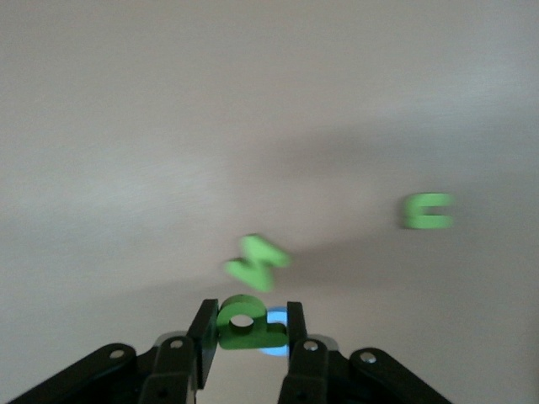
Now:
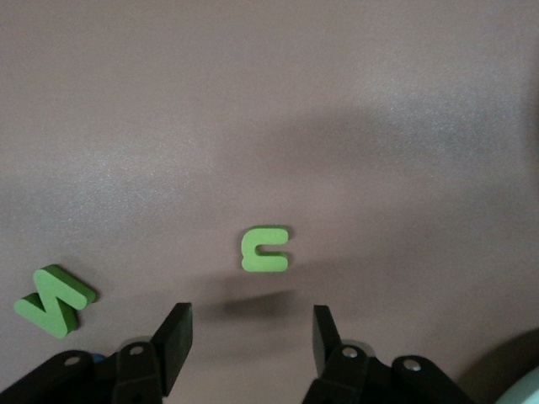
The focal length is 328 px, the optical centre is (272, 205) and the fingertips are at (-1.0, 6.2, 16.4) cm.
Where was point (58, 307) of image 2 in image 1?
[262, 266]
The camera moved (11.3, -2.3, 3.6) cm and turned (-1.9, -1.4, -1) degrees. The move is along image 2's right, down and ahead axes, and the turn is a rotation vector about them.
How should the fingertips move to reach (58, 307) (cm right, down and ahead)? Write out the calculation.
Match in image 1: (262, 266)
Lens distortion: small
Corrected for the turn = (262, 266) rotated by (1.9, 1.4, 1) degrees = (269, 255)
Disparity in x = 269 − 58 = 211 px
Pixels from centre = 269 − 272 = -3 px
Depth = (focal length × move right − pixels from centre × move ahead) ÷ disparity = (328 × 11.3 − (-3) × 3.6) ÷ 211 = (3706.4 − (-10.8)) ÷ 211 = 3717.2 ÷ 211 = 17.6 cm
Right of the camera ≈ -11.6 cm
Down from the camera ≈ 5.6 cm
Offset = (right, down, depth) − fingertips = (-11.6, 5.6, 17.6) − (-1.0, 6.2, 16.4) = (-10.6, -0.6, 1.2) cm
Between the fingers? no
